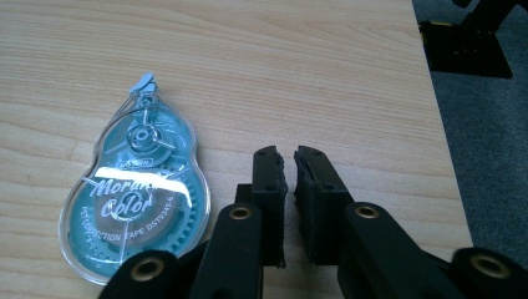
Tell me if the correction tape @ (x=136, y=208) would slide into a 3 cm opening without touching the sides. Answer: no
